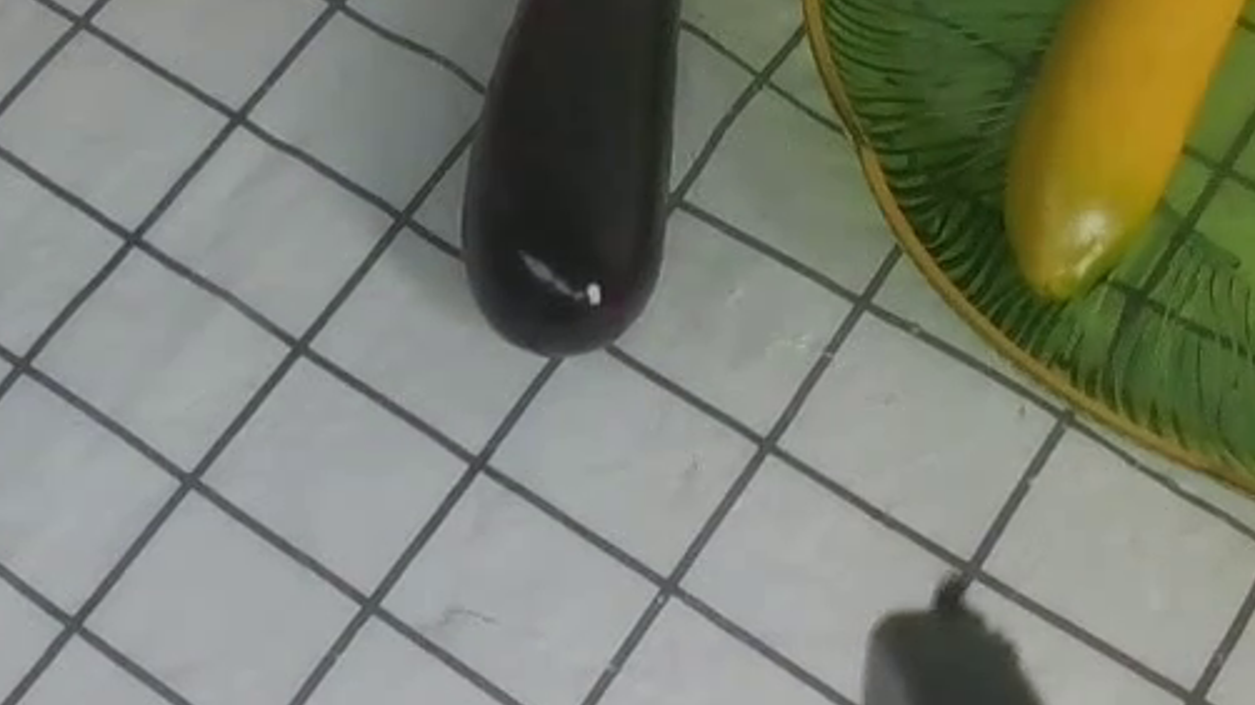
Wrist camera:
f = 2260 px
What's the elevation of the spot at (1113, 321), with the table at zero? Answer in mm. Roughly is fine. ~0 mm
